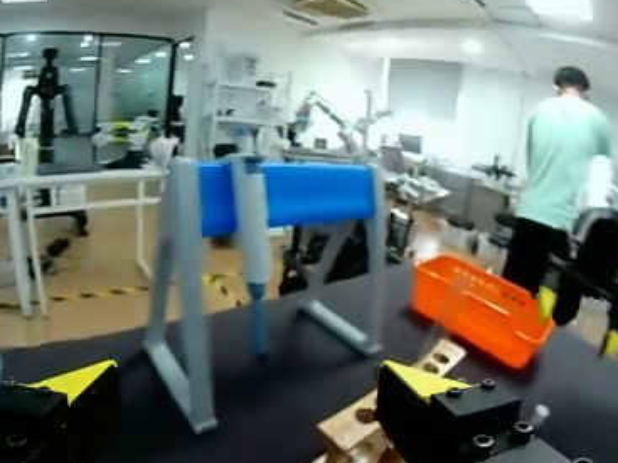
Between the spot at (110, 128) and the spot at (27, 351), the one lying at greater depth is the spot at (110, 128).
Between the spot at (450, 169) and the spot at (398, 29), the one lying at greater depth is the spot at (450, 169).
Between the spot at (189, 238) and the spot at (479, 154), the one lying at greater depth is the spot at (479, 154).
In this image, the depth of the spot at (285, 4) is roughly 3.92 m.
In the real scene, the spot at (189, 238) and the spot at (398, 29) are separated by 4.68 m, point to point.
